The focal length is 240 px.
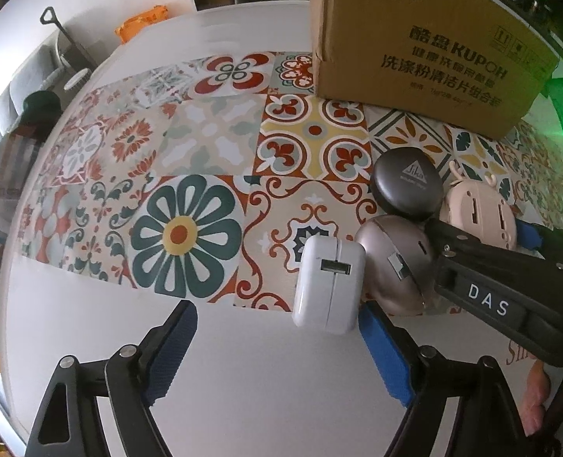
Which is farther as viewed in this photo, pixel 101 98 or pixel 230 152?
pixel 101 98

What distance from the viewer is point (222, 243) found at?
0.152 metres

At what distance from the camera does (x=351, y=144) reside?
177mm

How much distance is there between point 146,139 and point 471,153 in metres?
0.320

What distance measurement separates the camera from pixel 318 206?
0.158m

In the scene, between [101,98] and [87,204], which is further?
[101,98]

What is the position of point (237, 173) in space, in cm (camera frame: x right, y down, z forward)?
(-3.2, -4.0, 17.1)

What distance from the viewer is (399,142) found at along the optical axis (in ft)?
0.583

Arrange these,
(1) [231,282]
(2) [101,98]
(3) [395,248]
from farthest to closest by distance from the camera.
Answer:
(2) [101,98] > (1) [231,282] > (3) [395,248]

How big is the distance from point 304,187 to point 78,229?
0.674 ft

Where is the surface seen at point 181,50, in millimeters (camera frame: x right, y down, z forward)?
(-148, -270, 263)

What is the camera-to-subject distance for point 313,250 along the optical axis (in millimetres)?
104

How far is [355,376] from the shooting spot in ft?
0.390

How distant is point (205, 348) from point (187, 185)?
4.59 inches

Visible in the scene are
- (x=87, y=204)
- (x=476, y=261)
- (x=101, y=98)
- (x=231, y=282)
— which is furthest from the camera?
(x=101, y=98)

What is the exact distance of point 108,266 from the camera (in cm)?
15.0

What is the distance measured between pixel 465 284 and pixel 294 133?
160 mm

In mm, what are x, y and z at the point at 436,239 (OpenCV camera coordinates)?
(92, 6, 121)

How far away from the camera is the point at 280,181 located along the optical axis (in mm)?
166

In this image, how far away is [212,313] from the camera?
0.136m

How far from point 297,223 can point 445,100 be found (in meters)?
0.182

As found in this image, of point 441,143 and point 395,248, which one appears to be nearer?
point 395,248

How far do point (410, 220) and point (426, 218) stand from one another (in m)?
0.013
